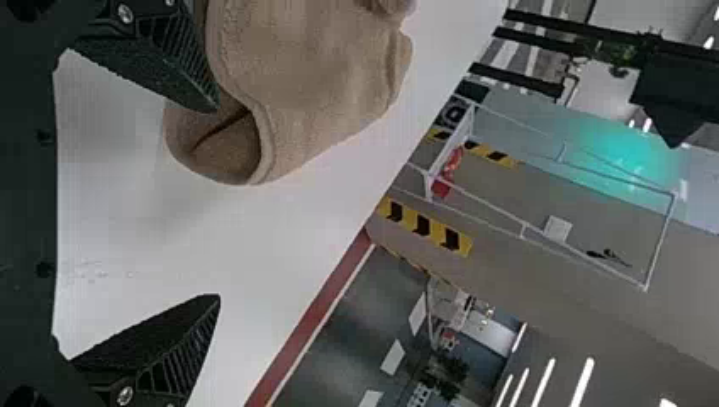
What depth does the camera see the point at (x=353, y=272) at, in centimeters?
306 centimeters.

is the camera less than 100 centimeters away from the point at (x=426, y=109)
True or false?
True.

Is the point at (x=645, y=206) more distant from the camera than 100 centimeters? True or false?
True.

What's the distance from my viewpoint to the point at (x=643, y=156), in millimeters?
2163 millimeters.

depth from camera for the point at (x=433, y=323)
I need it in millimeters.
9828 millimeters.

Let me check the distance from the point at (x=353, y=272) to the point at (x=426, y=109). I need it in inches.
103 inches.

